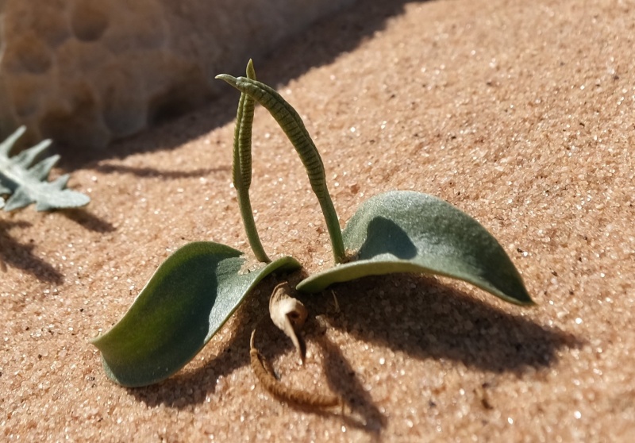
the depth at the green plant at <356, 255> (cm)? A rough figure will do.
13
